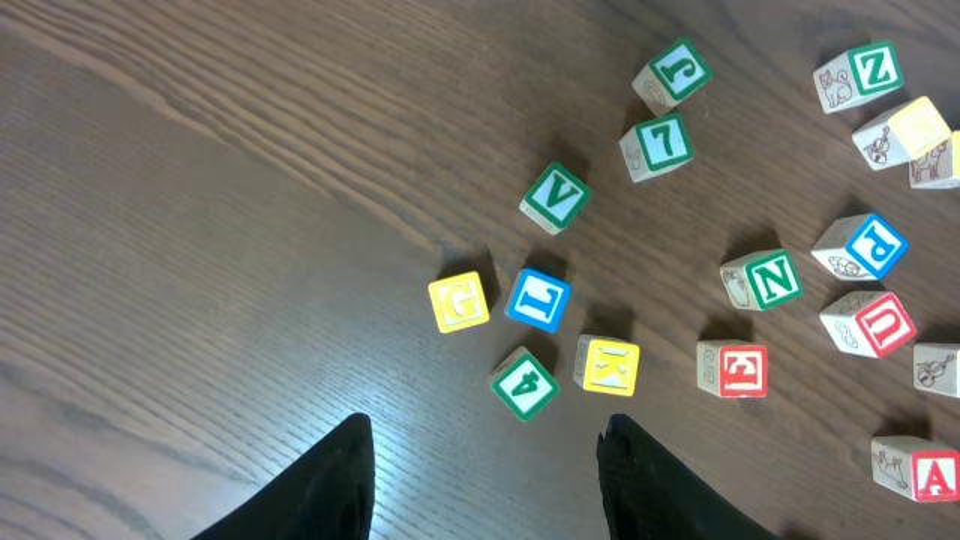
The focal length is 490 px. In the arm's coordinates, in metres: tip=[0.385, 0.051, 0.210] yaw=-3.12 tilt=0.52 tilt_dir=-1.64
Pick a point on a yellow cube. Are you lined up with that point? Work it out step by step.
Yellow cube: at (458, 300)
Where the gripper would land: (464, 343)
Gap right in the picture ~ -0.004 m
Gap up in the picture ~ 0.028 m
Picture right, in the arm's axes = (cos(yaw), sin(yaw)) = (cos(-3.12), sin(-3.12)) = (-1.000, -0.022)
Picture up, in the arm's axes = (-sin(yaw), cos(yaw)) = (0.022, -1.000)
Move = gap right * picture right + gap up * picture up = -0.004 * (-1.000, -0.022) + 0.028 * (0.022, -1.000) = (0.005, -0.028) m
Target = tip + move = (0.385, 0.051) + (0.005, -0.028) = (0.390, 0.023) m
Length of the move = sqrt(0.005**2 + (-0.028)**2) = 0.028 m
Lined up (within 0.02 m)? 0.028 >= 0.02, so no
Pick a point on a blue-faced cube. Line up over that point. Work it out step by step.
Blue-faced cube: at (861, 246)
Where the gripper would land: (464, 343)
Gap right in the picture ~ 0.237 m
Gap up in the picture ~ 0.062 m
Picture right, in the arm's axes = (cos(yaw), sin(yaw)) = (cos(-3.12), sin(-3.12)) = (-1.000, -0.022)
Picture up, in the arm's axes = (-sin(yaw), cos(yaw)) = (0.022, -1.000)
Move = gap right * picture right + gap up * picture up = 0.237 * (-1.000, -0.022) + 0.062 * (0.022, -1.000) = (-0.236, -0.067) m
Target = tip + move = (0.385, 0.051) + (-0.236, -0.067) = (0.149, -0.016) m
Length of the move = sqrt((-0.236)**2 + (-0.067)**2) = 0.245 m
Already lined up (within 0.02 m)? 0.245 >= 0.02, so no
